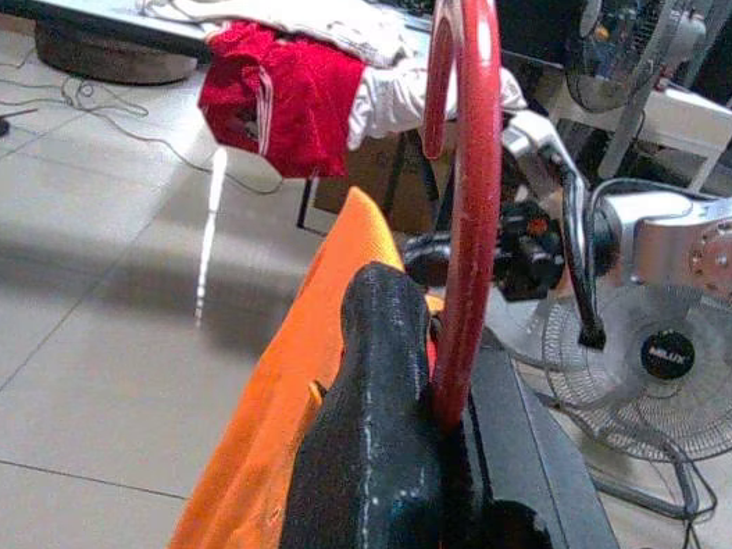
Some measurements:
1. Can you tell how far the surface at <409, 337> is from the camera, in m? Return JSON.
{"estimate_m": 0.077}
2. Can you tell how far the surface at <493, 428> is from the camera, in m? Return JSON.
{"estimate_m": 0.066}
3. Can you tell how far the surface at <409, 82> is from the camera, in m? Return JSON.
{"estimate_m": 0.849}
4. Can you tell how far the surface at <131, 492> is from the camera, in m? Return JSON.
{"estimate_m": 0.916}
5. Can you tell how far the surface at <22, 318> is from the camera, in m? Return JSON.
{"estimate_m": 1.123}
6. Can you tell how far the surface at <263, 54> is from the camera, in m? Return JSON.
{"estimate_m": 0.786}
